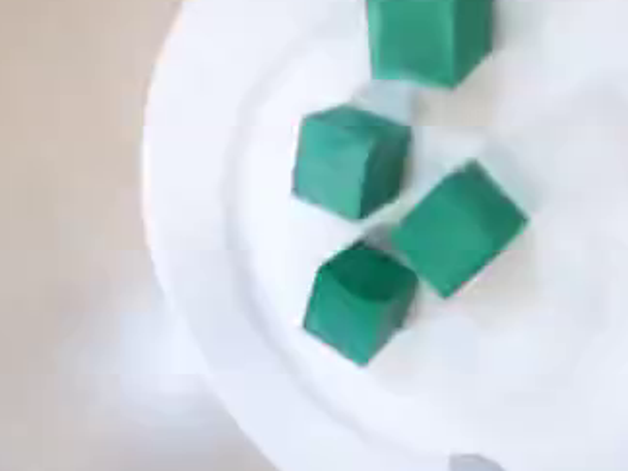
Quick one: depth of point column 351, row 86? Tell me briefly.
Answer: 7.8 inches from the camera.
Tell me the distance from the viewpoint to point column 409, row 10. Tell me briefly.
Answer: Maybe 6.3 inches.
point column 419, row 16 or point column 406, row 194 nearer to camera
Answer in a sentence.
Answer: Point column 419, row 16 is the nearer one.
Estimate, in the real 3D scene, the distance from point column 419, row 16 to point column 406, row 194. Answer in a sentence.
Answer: I get 2.2 inches.
